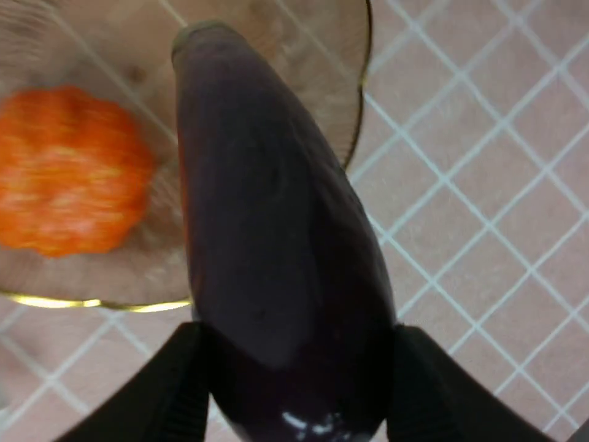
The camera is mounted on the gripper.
Question: Quick one: depth of point (x=170, y=194)? Tell me briefly.
Answer: Looks like 28.7 cm.

Question: Point (x=394, y=350) — depth? Tell me briefly.
Answer: 10.7 cm.

Question: distance from point (x=394, y=350) to point (x=447, y=21)? Tell me briefly.
Answer: About 26.1 cm, straight-line.

Question: Depth reading at point (x=16, y=135)? Tell me briefly.
Answer: Looks like 22.2 cm.

Question: Check if point (x=447, y=21) is closer to camera than point (x=174, y=301).
Answer: No.

